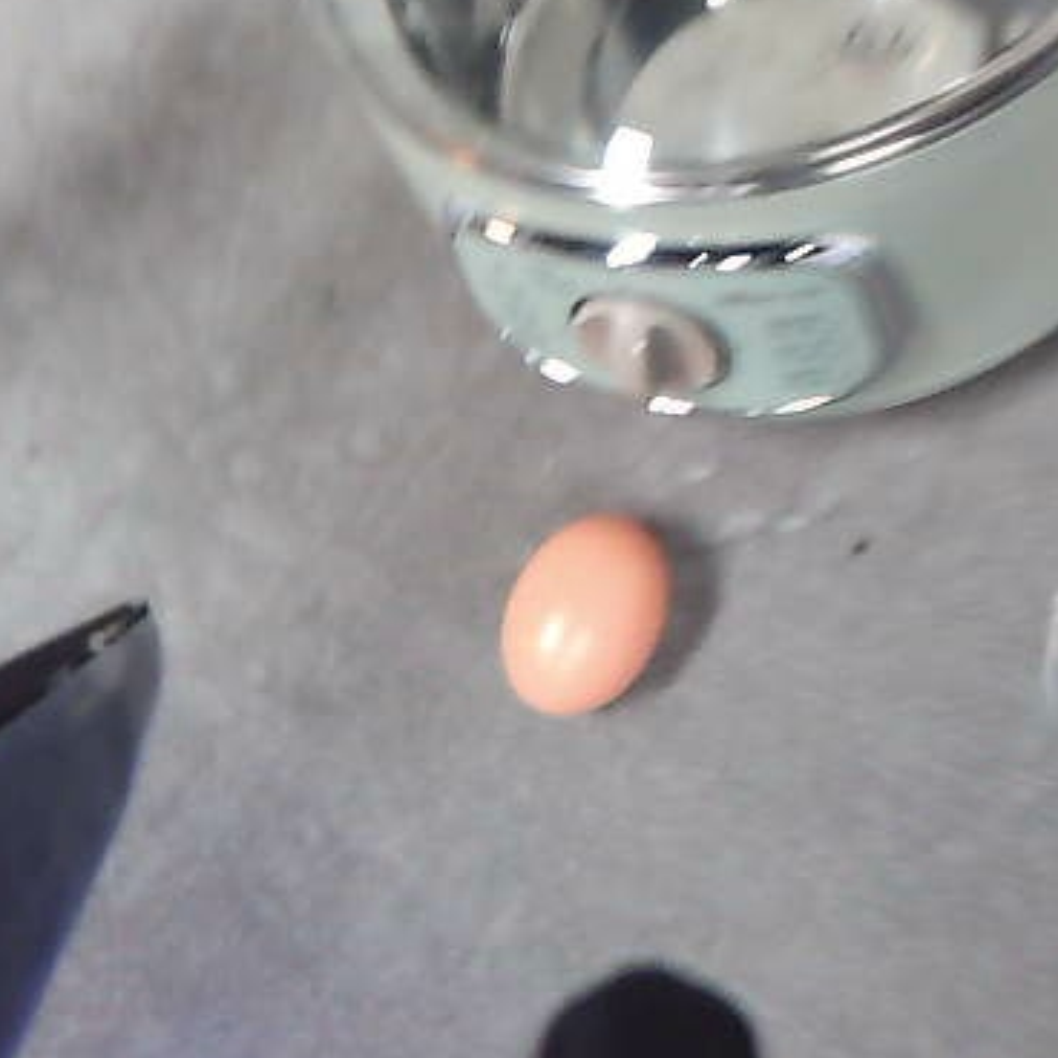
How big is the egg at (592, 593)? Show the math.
Actual size ≈ 5.8 cm
Edges: (552, 715), (618, 515)
Apparent size = √((618 - 552)² + (715 - 515)²) = 211 px
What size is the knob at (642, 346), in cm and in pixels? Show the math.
Actual size ≈ 3.6 cm
Edges: (579, 346), (720, 346)
Apparent size = 720 - 579 = 141 px
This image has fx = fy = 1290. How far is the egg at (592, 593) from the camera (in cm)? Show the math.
Distance = focal length · actual size / apparent size = 1290 · 5.8 / 211 = 35.5 cm
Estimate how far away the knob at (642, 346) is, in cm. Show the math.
Distance = focal length · actual size / apparent size = 1290 · 3.6 / 141 = 32.9 cm
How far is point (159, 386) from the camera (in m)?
0.47
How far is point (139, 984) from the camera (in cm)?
37.2
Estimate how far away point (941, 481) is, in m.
0.38
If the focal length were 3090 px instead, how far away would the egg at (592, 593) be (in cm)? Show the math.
Distance = focal length · actual size / apparent size = 3090 · 5.8 / 211 = 84.9 cm
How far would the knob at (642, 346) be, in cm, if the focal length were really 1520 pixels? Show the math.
Distance = focal length · actual size / apparent size = 1520 · 3.6 / 141 = 38.8 cm
